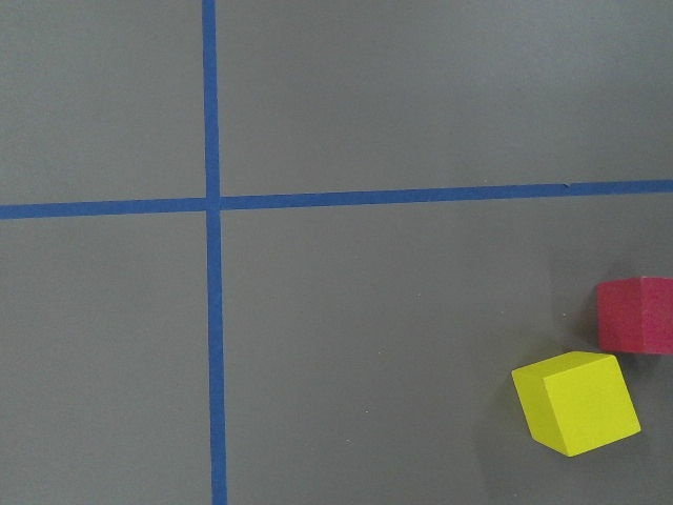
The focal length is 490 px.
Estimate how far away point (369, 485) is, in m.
0.338
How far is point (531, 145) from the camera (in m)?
0.376
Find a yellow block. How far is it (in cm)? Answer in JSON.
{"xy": [573, 394], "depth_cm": 30.7}
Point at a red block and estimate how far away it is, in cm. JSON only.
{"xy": [634, 305], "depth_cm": 32.2}
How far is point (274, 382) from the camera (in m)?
0.343
